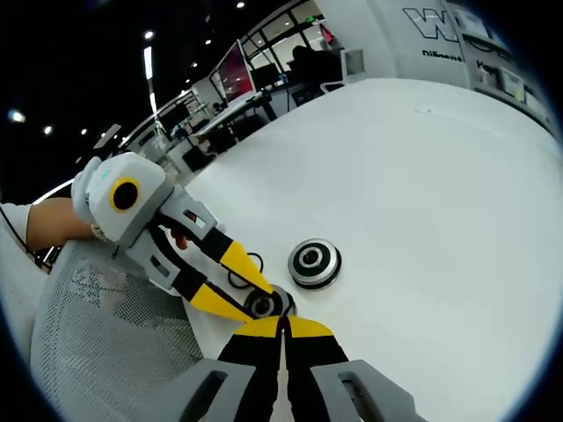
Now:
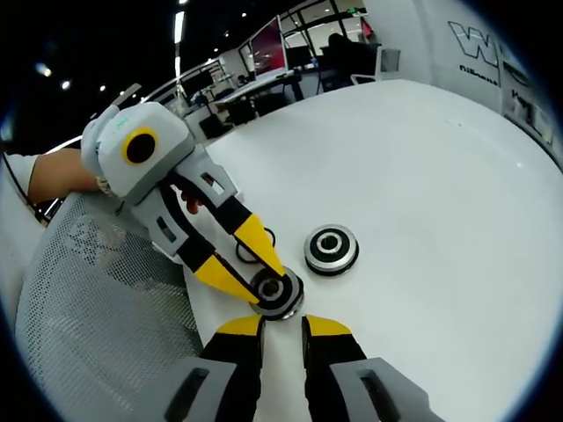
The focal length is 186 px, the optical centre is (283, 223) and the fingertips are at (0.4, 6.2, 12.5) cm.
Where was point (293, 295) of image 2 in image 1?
[284, 309]
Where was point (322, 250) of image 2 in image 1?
[305, 265]
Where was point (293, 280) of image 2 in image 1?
[282, 296]
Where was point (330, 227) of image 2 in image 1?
[310, 242]
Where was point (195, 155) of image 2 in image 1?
[175, 195]
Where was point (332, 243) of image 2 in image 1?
[313, 258]
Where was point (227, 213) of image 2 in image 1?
[211, 243]
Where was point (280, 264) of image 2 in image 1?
[267, 283]
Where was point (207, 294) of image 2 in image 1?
[206, 320]
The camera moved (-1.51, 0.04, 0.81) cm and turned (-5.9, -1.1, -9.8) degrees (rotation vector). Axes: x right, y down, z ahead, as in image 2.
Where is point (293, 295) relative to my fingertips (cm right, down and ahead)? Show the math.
Match in image 1: (284, 309)
Lens distortion: too large to triangulate
Depth by eye ≈ 12.8 cm
Right of the camera ≈ 0.7 cm
Down from the camera ≈ 5.2 cm
Offset = (right, down, depth) - fingertips = (0.7, 5.2, 12.8) - (0.4, 6.2, 12.5) = (0.3, -1.0, 0.3) cm
Between the fingers? yes
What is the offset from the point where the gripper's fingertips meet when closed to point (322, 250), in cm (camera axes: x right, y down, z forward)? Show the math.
Match in image 1: (305, 265)
Lens distortion: small
Corrected for the turn = (305, 265) rotated by (5.9, 1.1, 9.8) degrees = (302, 249)
Shift in x = 302 - 322 = -20 px
Pixels from centre = 302 - 283 = 19 px
Depth = (focal length × move right - pixels from centre × move ahead) / shift = (186 × (-1.51) - 19 × 0.81) / (-20) = (-280.86 - 15.39) / (-20) = -296.25 / (-20) = 14.8 cm
Right of the camera = (x - centre x) × depth / focal length = (322 - 283) × 14.8 / 186 = 3.1 cm
Down from the camera = (y - centre y) × depth / focal length = (250 - 223) × 14.8 / 186 = 2.1 cm
Offset = (right, down, depth) - fingertips = (3.1, 2.1, 14.8) - (0.4, 6.2, 12.5) = (2.7, -4.1, 2.3) cm
Between the fingers? no
